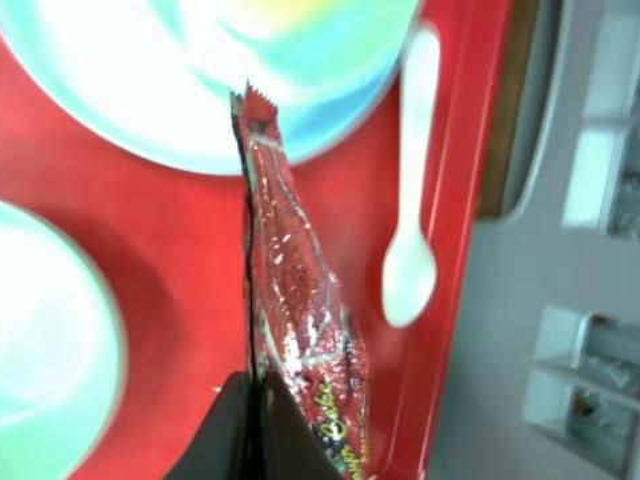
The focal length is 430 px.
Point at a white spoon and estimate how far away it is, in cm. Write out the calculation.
Position in the image: (408, 262)
Edge pixels: (405, 325), (425, 27)
Size in pixels = √((425 − 405)² + (325 − 27)²) = 299 px
Actual size ≈ 15.6 cm
Depth = focal length × actual size / size in pixels = 430 × 15.6 / 299 = 22.4 cm
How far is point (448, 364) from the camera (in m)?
0.254
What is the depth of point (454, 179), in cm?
23.4
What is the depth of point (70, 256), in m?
0.189
